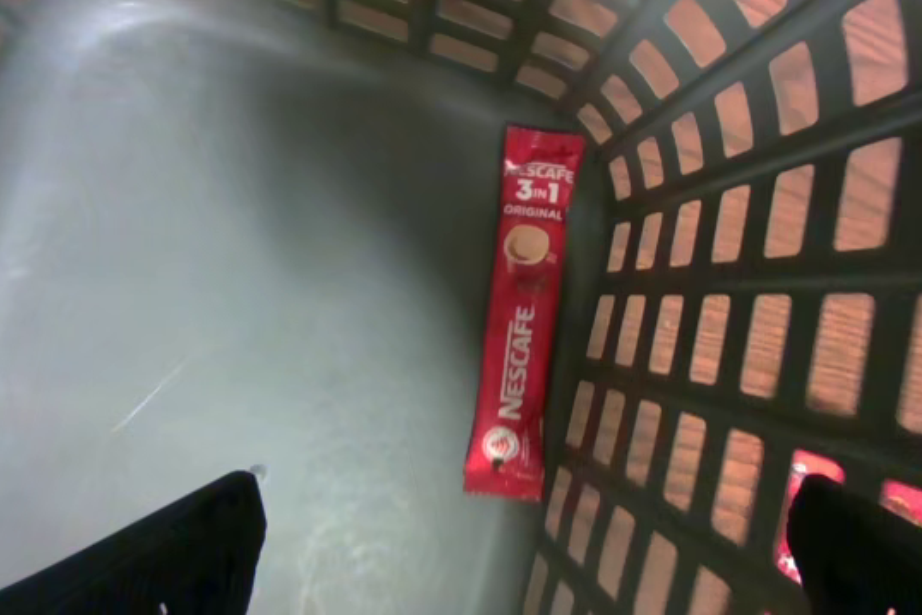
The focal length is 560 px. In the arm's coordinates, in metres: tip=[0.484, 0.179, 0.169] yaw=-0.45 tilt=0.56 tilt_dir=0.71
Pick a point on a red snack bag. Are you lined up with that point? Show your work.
Red snack bag: at (542, 158)
Going straight down, the gripper lands at: (437, 404)
Error right in the picture ≈ 0.042 m
Error up in the picture ≈ 0.104 m
Picture right, in the arm's axes = (cos(yaw), sin(yaw)) = (cos(-0.45), sin(-0.45)) = (0.900, -0.435)
Picture up, in the arm's axes = (-sin(yaw), cos(yaw)) = (0.435, 0.900)
Move = error right · picture right + error up · picture up = 0.042 · (0.900, -0.435) + 0.104 · (0.435, 0.900) = (0.083, 0.075) m
Goal = tip + move = (0.484, 0.179) + (0.083, 0.075) = (0.567, 0.254) m
Length of the move = √(0.083² + 0.075²) = 0.112 m
Lined up (within 0.02 m)? 0.112 ≥ 0.02, so no
